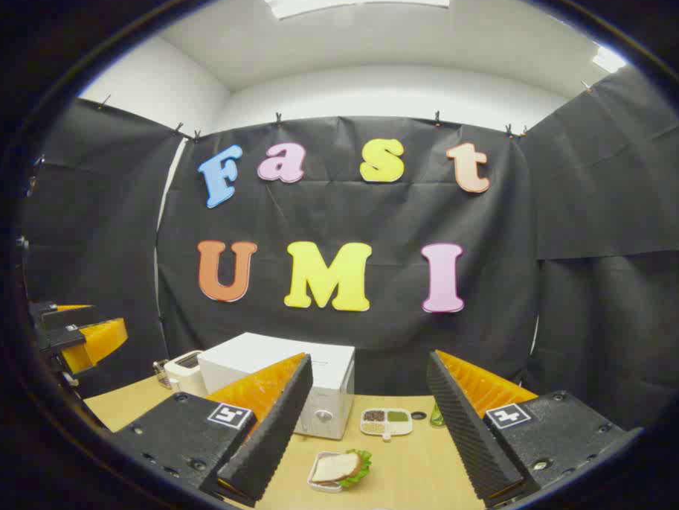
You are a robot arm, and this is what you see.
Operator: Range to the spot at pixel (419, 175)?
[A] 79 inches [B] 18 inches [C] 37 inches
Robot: C
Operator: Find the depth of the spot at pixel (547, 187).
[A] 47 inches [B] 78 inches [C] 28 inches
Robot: C
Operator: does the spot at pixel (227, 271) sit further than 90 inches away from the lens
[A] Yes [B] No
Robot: B
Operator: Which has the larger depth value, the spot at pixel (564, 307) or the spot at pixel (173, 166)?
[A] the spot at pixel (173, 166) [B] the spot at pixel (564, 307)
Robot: A
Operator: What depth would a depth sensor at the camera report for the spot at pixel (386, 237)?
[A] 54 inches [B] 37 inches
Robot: B
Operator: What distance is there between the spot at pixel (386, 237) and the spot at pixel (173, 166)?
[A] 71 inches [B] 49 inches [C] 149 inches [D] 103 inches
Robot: B
